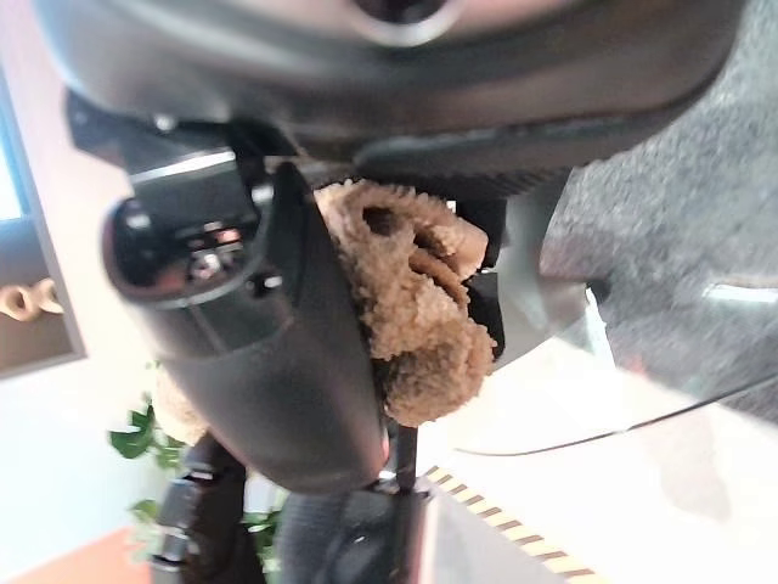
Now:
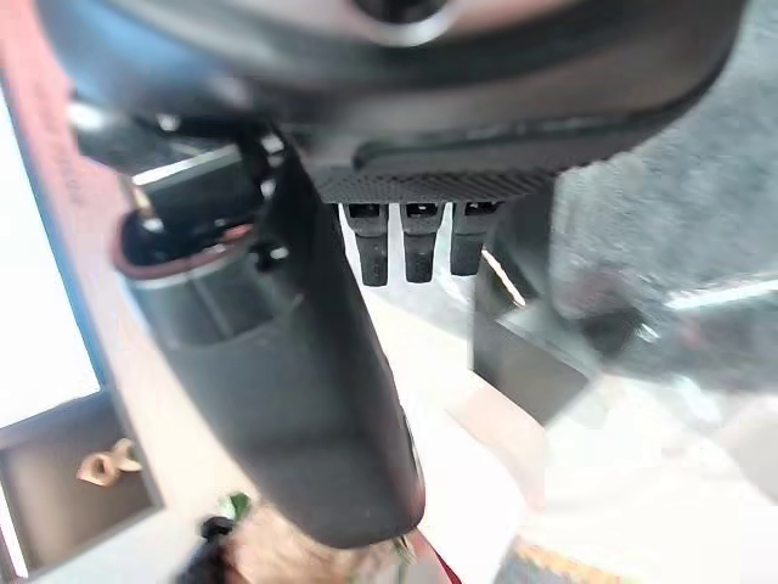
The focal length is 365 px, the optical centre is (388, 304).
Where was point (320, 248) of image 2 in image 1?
on the gripper
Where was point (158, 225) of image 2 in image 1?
on the gripper
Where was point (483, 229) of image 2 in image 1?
moved
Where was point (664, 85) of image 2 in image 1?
on the gripper
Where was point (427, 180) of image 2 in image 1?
on the gripper
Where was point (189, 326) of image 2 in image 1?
on the gripper
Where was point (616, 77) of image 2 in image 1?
on the gripper
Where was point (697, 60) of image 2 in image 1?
on the gripper
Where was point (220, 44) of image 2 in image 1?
on the gripper
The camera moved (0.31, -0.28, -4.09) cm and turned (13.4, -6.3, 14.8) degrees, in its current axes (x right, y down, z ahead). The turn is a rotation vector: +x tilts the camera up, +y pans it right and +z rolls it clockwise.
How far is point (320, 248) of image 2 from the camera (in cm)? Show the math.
In image 1: it moves with the camera, so can't triangulate
Estimated depth ≈ 6.7 cm
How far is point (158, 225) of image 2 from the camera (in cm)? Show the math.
In image 1: it moves with the camera, so can't triangulate
Estimated depth ≈ 5.5 cm
